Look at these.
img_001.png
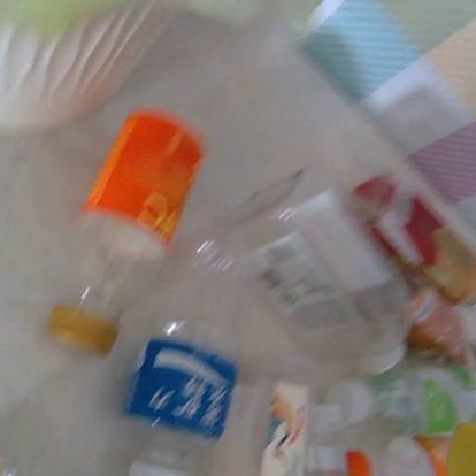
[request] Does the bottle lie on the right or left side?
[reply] Left
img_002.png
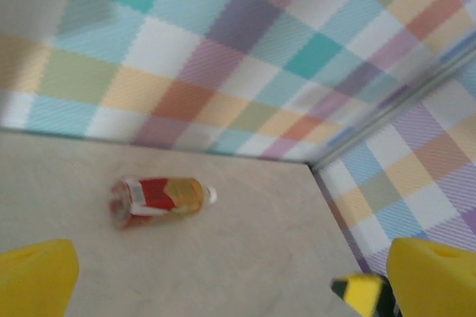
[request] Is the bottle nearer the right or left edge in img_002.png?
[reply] Left
